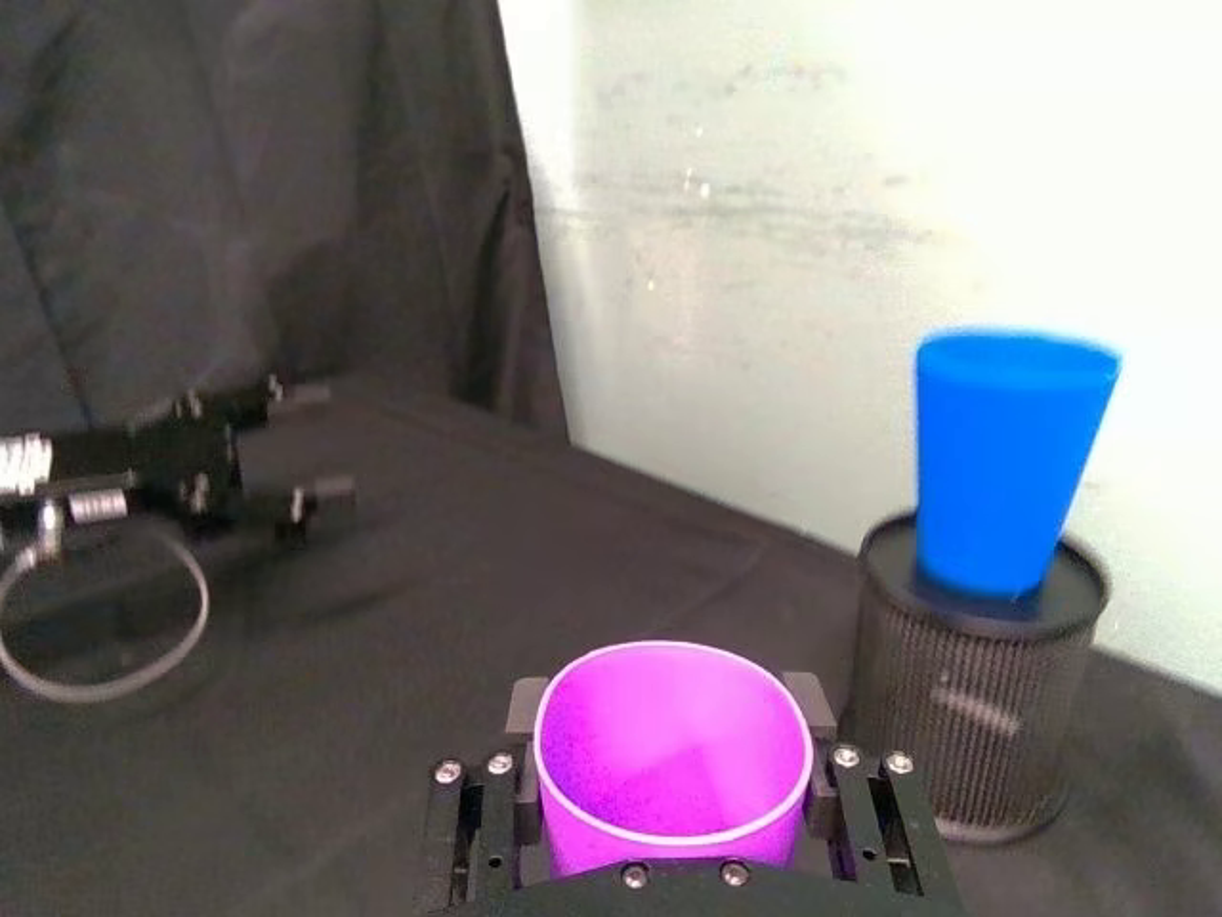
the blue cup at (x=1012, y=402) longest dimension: 9.6 centimetres
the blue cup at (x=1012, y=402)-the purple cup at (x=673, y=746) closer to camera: The purple cup
